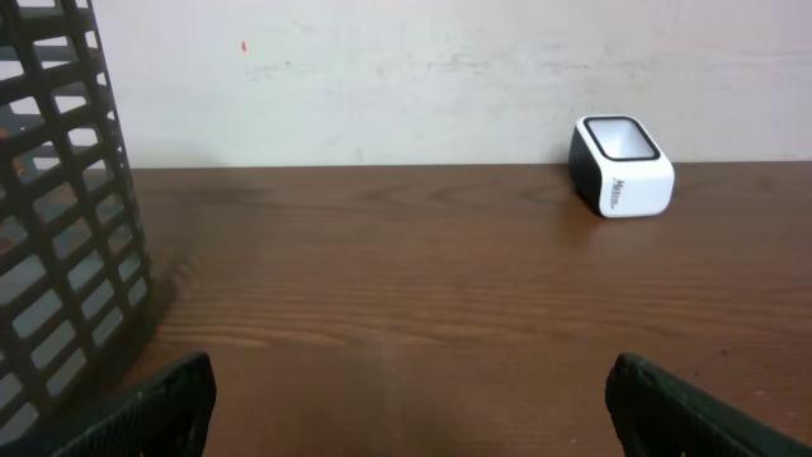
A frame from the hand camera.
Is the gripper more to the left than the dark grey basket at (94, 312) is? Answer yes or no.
no
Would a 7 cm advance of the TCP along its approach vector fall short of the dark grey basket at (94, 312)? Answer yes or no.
yes
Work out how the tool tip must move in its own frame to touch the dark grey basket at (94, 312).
left 21.8 cm, then down 10.5 cm, then forward 15.7 cm
